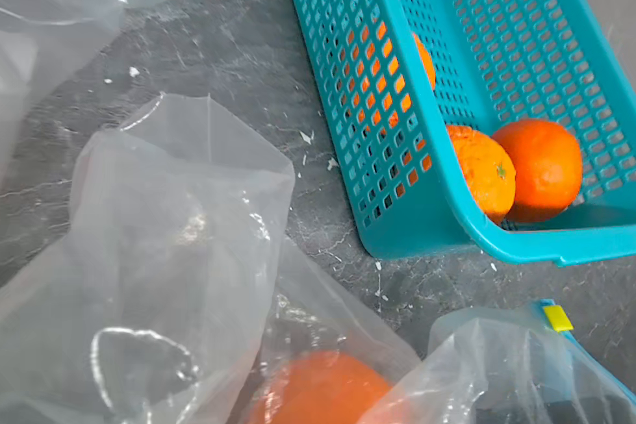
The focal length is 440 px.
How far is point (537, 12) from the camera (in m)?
0.40
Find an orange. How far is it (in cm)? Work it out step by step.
Pixel: (542, 149)
Edges: (532, 119), (550, 216)
Apparent size = √((550 - 532)² + (216 - 119)²) = 99 px
Physical size ≈ 7.0 cm
Depth = focal length × physical size / apparent size = 440 × 7.0 / 99 = 31.1 cm
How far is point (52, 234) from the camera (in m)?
0.20
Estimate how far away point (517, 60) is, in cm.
40.7
